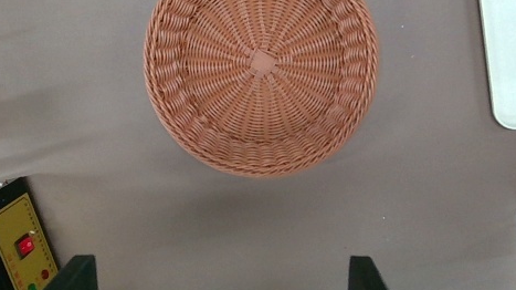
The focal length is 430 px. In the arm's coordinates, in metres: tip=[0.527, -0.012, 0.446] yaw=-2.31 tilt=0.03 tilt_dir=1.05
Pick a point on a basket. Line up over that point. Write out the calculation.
Basket: at (261, 44)
Spot straight below the gripper: (256, 109)
Gap right in the image ≈ 0.008 m
Gap up in the image ≈ 0.086 m
Image right, in the arm's axes = (cos(yaw), sin(yaw)) = (cos(-2.31), sin(-2.31)) = (-0.674, -0.739)
Image up, in the arm's axes = (-sin(yaw), cos(yaw)) = (0.739, -0.674)
Move = gap right × image right + gap up × image up = 0.008 × (-0.674, -0.739) + 0.086 × (0.739, -0.674) = (0.058, -0.064) m
Target = tip + move = (0.527, -0.012) + (0.058, -0.064) = (0.585, -0.076) m
Distance to move = √(0.058² + (-0.064)²) = 0.086 m
Lined up before the move (within 0.02 m)? 0.086 ≥ 0.02, so no
